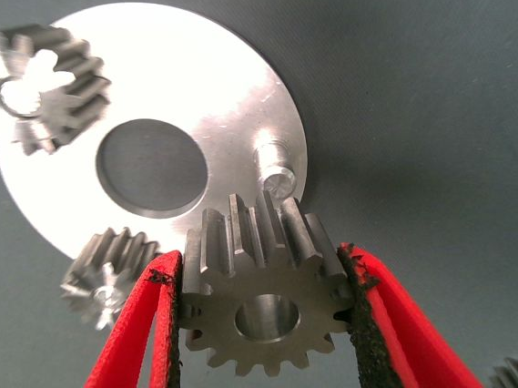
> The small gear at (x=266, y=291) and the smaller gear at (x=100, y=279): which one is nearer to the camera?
the small gear
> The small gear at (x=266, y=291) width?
~38 mm
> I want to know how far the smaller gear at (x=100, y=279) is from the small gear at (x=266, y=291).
~98 mm
